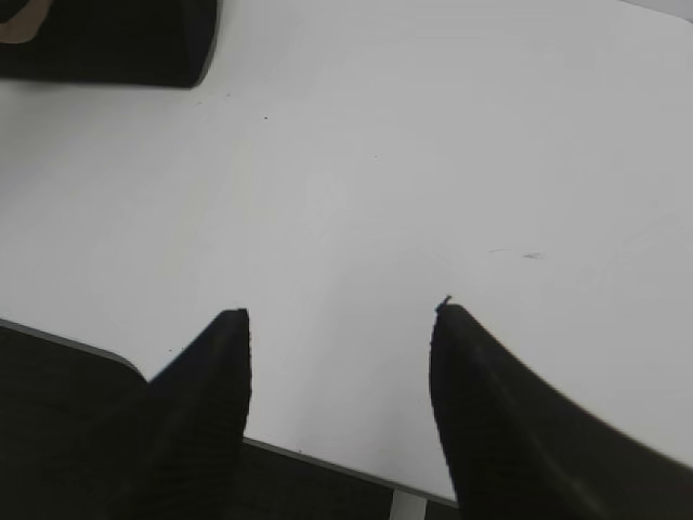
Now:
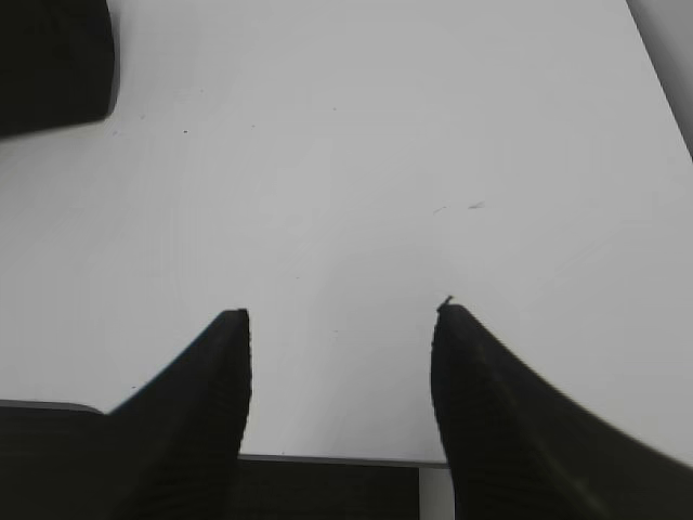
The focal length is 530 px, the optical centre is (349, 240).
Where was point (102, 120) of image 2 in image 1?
[190, 89]
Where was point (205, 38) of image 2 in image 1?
[301, 33]
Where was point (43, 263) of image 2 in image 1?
[107, 211]
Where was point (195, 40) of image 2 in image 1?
[292, 33]
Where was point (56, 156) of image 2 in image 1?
[140, 112]
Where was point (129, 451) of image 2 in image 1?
on the gripper
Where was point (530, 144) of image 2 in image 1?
[595, 209]
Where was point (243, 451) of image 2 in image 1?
[256, 437]
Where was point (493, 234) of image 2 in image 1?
[541, 288]
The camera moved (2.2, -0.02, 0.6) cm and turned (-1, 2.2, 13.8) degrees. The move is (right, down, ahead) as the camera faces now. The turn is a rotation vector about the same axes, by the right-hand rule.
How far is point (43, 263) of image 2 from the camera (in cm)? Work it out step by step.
In image 1: (107, 211)
Lens distortion: small
With the camera's turn undone = (107, 211) rotated by (1, -2.2, -13.8) degrees = (81, 263)
Shift in x = 81 − 43 = 38 px
Pixels from centre = 81 − 349 = -268 px
Depth = (focal length × move right − pixels from centre × move ahead) / shift = (530 × 2.2 − (-268) × 0.6) / 38 = (1166 − (-160.8)) / 38 = 1326.8 / 38 = 34.9 cm
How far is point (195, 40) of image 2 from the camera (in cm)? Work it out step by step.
In image 1: (292, 33)
Lens distortion: small
With the camera's turn undone = (292, 33) rotated by (1, -2.2, -13.8) degrees = (221, 43)
Shift in x = 221 − 195 = 26 px
Pixels from centre = 221 − 349 = -128 px
Depth = (focal length × move right − pixels from centre × move ahead) / shift = (530 × 2.2 − (-128) × 0.6) / 26 = (1166 − (-76.8)) / 26 = 1242.8 / 26 = 47.8 cm
